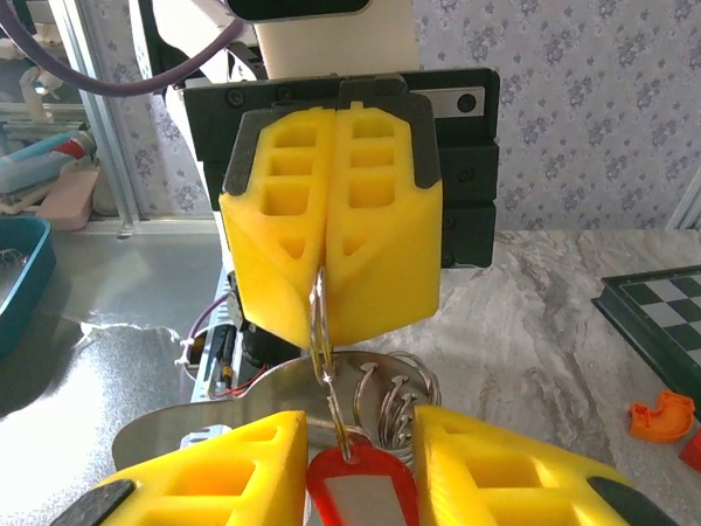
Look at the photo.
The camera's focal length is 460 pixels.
[request] Can you measure the desk at (529,316) to the point at (220,181)? [centimeters]
[reply] 56.3 centimeters
[request] If I'm looking through this camera, how far away is the desk at (529,316)? [centimeters]
[reply] 62.8 centimeters
[request] Find the distance between the point at (444,89) and the camera. [centimeters]
[reply] 14.8 centimeters
[request] How long would a straight line from the point at (691,113) to the point at (351,120) be? [centimeters]
[reply] 87.1 centimeters
[request] Depth to the point at (691,113), please. [centimeters]
[reply] 74.4 centimeters
[request] Does the camera see the point at (575,255) from a shorter distance than the point at (220,181)? Answer yes or no.
[reply] no
[request] Tell me: the point at (304,298) or the point at (351,120), which is nearer the camera?
[reply] the point at (304,298)
